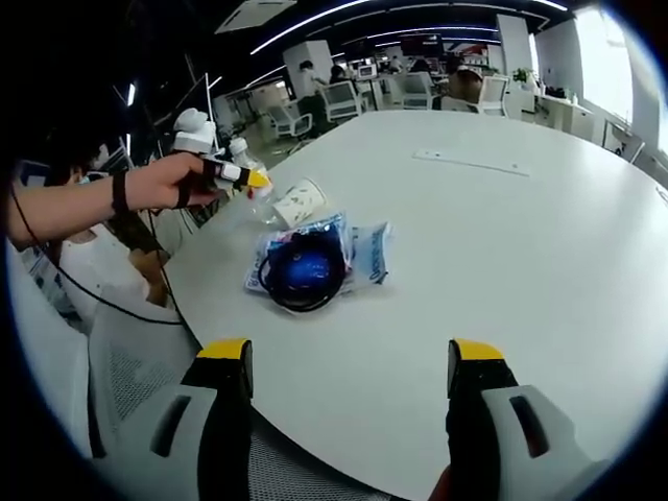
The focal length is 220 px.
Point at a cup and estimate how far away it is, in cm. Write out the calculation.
Location: (305, 197)
Edges: (280, 216), (318, 187)
Size in the image = sqrt((318 - 280)^2 + (216 - 187)^2) = 48 px
Real size ≈ 8.2 cm
Distance from the camera = focal length * real size / size in the image = 220 * 8.2 / 48 = 37.6 cm
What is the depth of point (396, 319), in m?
0.220
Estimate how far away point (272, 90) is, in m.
4.356
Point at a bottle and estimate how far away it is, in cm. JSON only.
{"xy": [261, 197], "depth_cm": 38.0}
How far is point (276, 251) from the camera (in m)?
0.301
